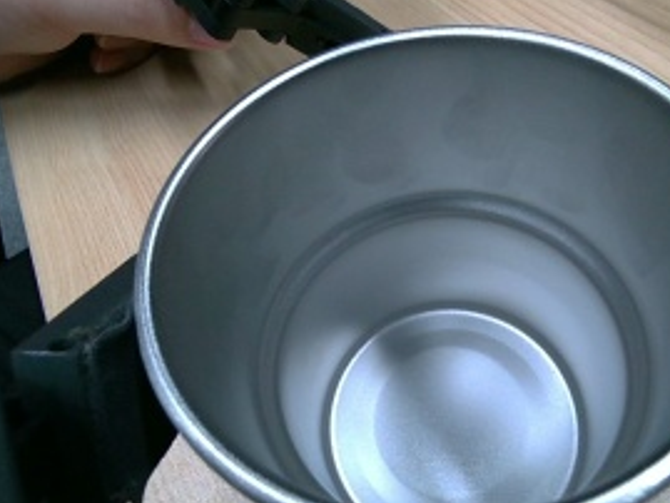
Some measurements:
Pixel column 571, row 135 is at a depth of 78mm.
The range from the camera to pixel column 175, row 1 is 183mm.
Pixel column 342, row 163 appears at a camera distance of 90mm.
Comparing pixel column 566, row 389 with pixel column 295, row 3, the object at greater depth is pixel column 295, row 3.
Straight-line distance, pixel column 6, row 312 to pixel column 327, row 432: 256mm.
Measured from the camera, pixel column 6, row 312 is 299mm away.
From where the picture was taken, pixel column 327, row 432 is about 105mm away.
